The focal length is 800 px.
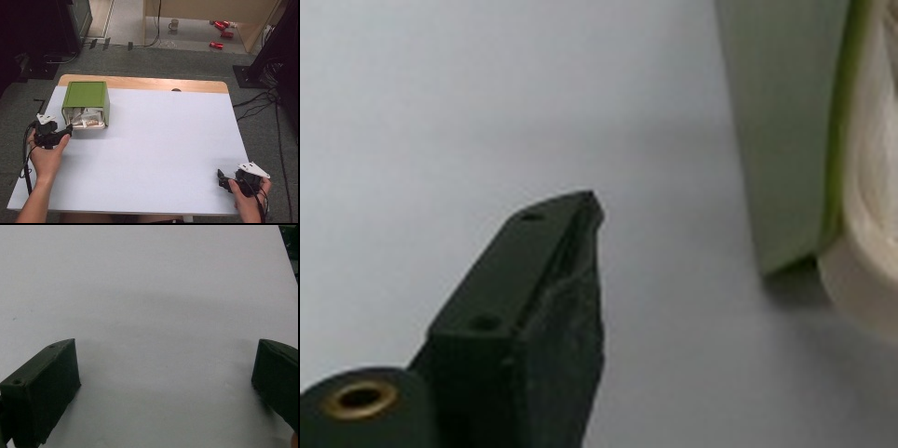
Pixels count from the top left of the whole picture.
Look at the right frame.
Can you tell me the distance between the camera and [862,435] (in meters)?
0.156

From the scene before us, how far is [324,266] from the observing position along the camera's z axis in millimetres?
189

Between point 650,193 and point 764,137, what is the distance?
41 mm

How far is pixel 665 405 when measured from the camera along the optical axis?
163 millimetres

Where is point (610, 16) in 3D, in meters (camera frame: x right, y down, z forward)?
(0.004, -0.058, 0.227)

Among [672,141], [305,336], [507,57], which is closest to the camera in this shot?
[305,336]

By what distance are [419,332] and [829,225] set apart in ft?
0.325

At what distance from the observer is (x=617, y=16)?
0.745 feet

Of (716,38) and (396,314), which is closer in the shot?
(396,314)

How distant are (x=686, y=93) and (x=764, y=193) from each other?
54 millimetres

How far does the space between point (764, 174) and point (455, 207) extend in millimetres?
75

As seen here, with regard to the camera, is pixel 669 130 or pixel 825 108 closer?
pixel 825 108

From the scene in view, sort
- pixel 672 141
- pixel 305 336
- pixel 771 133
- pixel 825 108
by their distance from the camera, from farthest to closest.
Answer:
pixel 672 141, pixel 305 336, pixel 771 133, pixel 825 108

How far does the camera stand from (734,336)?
170mm

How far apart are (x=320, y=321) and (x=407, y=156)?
0.046 metres

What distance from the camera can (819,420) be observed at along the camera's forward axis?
0.519 ft

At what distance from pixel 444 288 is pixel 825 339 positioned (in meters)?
0.085

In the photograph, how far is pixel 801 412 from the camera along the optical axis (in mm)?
160

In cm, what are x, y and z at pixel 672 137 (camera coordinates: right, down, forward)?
(1.9, -2.2, 20.2)

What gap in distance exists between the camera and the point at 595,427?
0.162 meters

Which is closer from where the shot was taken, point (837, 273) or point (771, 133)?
point (837, 273)

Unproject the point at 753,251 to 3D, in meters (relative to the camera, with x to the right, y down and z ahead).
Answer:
(0.036, 0.006, 0.181)

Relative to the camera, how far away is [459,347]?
0.074 metres
